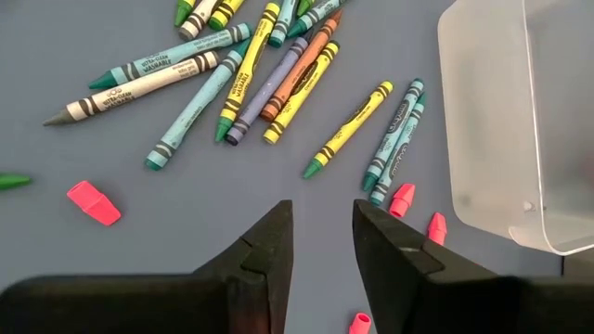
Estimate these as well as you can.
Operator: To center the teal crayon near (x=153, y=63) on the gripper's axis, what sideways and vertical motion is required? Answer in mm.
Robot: Left 86 mm / up 50 mm
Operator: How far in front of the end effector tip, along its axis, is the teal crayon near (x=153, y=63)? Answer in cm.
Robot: 7.2 cm
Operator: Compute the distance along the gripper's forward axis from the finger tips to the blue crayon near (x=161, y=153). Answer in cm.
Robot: 5.5 cm
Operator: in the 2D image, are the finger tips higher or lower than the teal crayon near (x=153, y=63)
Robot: Lower
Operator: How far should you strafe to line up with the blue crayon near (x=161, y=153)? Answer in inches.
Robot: Left 3.2 in
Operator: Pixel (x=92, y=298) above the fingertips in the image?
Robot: No
